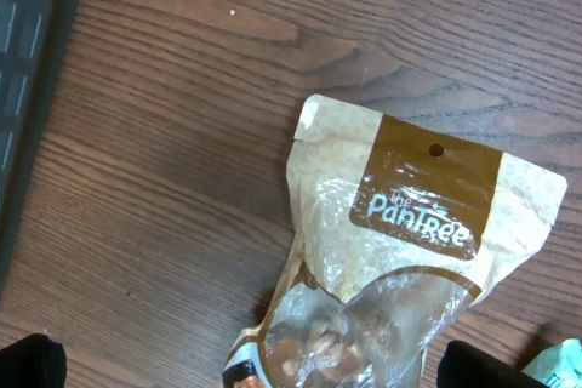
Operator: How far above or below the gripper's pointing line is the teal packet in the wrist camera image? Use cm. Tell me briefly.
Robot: 10.4 cm down.
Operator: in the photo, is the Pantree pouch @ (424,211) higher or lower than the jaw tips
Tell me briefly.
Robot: The Pantree pouch @ (424,211) is higher in the photo.
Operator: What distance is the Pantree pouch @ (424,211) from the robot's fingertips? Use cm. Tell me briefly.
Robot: 15.6 cm away.
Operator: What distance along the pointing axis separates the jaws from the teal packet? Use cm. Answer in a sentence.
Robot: I'd say 9.4 cm.
